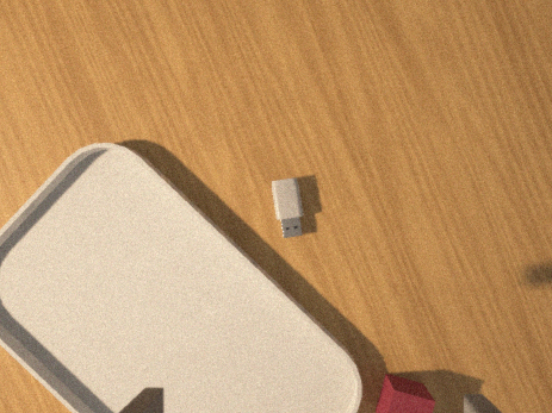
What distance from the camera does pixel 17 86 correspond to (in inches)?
11.37

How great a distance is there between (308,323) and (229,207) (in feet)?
0.289

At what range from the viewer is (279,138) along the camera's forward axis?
0.281 metres

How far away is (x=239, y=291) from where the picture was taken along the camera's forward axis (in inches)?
11.05

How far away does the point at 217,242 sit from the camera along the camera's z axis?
281 mm

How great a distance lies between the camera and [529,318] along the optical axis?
10.79 inches

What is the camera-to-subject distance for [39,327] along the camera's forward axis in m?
0.288

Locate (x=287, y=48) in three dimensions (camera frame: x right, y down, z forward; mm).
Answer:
(8, -102, 279)

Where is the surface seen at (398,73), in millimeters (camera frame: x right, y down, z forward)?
(79, -86, 276)

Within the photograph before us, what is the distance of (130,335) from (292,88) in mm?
190

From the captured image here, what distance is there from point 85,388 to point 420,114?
0.914 ft

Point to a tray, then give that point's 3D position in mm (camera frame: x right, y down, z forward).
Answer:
[149,304], at (-81, 63, 284)

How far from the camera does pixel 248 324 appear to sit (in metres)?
0.281

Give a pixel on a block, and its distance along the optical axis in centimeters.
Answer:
[404,399], 25.4 centimeters

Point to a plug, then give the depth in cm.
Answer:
(287,206), 27.1 cm

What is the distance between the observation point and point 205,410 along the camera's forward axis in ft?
0.929

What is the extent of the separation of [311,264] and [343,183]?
56 millimetres
